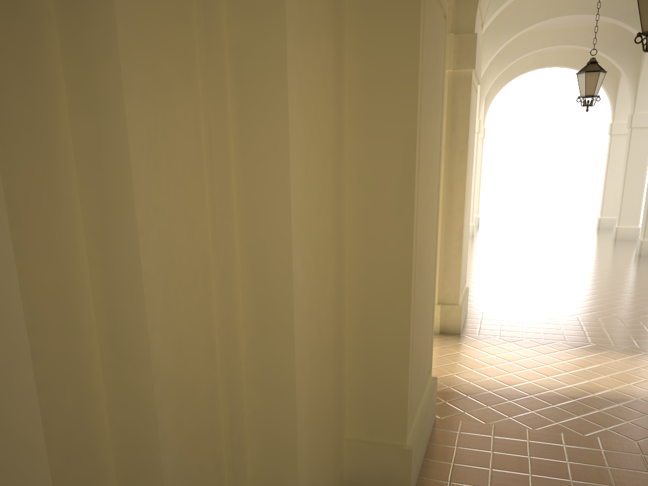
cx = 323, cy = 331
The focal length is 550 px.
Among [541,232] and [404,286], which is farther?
[541,232]

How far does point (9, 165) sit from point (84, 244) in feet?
1.41

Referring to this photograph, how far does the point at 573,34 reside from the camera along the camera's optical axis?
17575 mm

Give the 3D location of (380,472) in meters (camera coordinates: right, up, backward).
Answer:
(0.41, -1.03, -4.04)

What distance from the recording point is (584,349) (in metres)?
7.39

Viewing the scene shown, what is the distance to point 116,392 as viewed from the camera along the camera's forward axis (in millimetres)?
2384

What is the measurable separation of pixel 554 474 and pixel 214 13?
392cm

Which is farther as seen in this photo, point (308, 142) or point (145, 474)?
point (308, 142)

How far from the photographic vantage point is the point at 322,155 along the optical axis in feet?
10.2

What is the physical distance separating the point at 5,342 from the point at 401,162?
245 cm

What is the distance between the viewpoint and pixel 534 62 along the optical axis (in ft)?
70.3

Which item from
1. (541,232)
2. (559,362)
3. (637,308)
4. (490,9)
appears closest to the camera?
(559,362)

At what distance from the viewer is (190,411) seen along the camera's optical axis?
8.58ft

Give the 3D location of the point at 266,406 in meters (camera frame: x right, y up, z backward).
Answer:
(-0.32, -0.42, -3.07)

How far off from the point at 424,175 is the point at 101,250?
7.78ft

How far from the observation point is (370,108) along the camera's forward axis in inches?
135

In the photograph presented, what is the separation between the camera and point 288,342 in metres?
2.92

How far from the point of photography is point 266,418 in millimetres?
3093

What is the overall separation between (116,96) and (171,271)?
70 centimetres

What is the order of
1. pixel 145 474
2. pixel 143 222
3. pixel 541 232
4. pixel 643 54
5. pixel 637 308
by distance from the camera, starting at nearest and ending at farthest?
pixel 143 222 < pixel 145 474 < pixel 637 308 < pixel 643 54 < pixel 541 232

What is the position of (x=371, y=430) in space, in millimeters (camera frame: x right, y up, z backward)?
(347, -721, -4026)

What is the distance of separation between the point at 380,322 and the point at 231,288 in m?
1.29

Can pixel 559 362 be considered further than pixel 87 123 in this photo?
Yes
